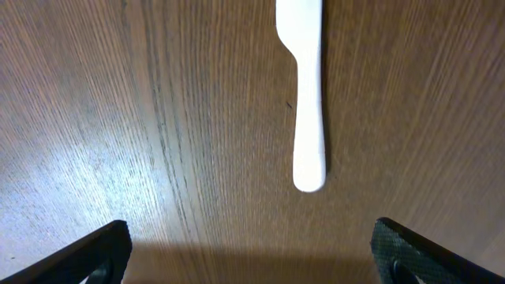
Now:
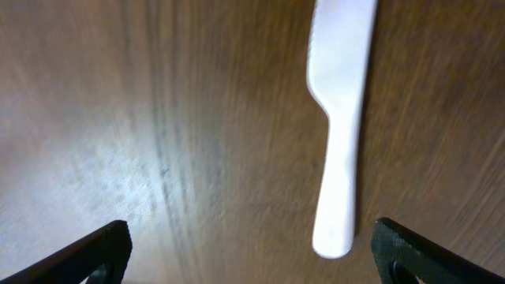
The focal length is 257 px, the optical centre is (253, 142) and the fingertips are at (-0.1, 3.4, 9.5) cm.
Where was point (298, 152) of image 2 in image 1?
[274, 97]
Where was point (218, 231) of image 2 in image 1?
[211, 179]
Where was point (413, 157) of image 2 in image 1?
[367, 94]
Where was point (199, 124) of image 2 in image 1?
[189, 76]
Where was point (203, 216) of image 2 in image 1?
[197, 165]
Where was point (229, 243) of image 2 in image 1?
[221, 190]
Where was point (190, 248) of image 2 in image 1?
[187, 198]
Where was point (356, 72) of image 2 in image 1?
[315, 23]
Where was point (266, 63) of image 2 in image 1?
[242, 17]
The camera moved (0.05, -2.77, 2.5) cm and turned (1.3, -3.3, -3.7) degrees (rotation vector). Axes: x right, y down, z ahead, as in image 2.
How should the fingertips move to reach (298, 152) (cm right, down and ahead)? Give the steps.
Match in image 1: (274, 97)
Lens distortion: small
Corrected for the turn = (274, 97) rotated by (-1.3, 3.3, 3.7) degrees = (292, 105)
Parallax in y = 105 - 152 = -47 px
Pixels from centre = 105 - 142 = -37 px
Depth = (focal length * move down - pixels from centre * move ahead) / parallax = (257 * (-2.77) - (-37) * 2.5) / (-47) = (-711.89 - (-92.5)) / (-47) = -619.39 / (-47) = 13.2 cm
Right of the camera = (x - centre x) * depth / focal length = (298 - 253) * 13.2 / 257 = 2.3 cm
Down from the camera = (y - centre y) * depth / focal length = (152 - 142) * 13.2 / 257 = 0.5 cm
Offset = (right, down, depth) - fingertips = (2.3, 0.5, 13.2) - (-0.1, 3.4, 9.5) = (2.4, -2.9, 3.7) cm
Would closing now pinch that exact spot? no
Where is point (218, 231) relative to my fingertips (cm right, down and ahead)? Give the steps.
Match in image 1: (211, 179)
Lens distortion: small
Corrected for the turn = (211, 179) rotated by (-1.3, 3.3, 3.7) degrees = (223, 182)
Parallax in y = 182 - 231 = -49 px
Pixels from centre = 182 - 142 = 40 px
Depth = (focal length * move down - pixels from centre * move ahead) / parallax = (257 * (-2.77) - 40 * 2.5) / (-49) = (-711.89 - 100) / (-49) = -811.89 / (-49) = 16.6 cm
Right of the camera = (x - centre x) * depth / focal length = (218 - 253) * 16.6 / 257 = -2.3 cm
Down from the camera = (y - centre y) * depth / focal length = (231 - 142) * 16.6 / 257 = 5.7 cm
Offset = (right, down, depth) - fingertips = (-2.3, 5.7, 16.6) - (-0.1, 3.4, 9.5) = (-2.2, 2.3, 7.1) cm
Would closing now pinch that exact spot? no
